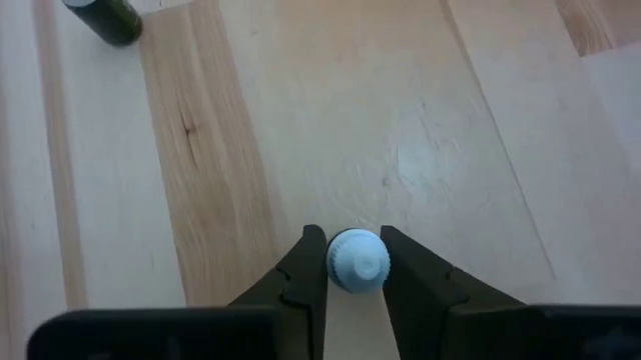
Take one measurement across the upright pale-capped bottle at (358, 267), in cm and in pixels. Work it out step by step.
Actual size ≈ 1.7 cm
Opposite edges: (358, 228), (358, 293)
Apparent size = 293 − 228 = 65 px
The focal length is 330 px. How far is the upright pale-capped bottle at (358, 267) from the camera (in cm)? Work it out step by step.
Distance = focal length × actual size / apparent size = 330 × 1.7 / 65 = 8.6 cm
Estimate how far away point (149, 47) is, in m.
0.14
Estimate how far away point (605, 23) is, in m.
0.13
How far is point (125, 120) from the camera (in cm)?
13.1
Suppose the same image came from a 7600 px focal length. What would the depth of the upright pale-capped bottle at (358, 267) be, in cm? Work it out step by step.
Distance = focal length × actual size / apparent size = 7600 × 1.7 / 65 = 198.8 cm
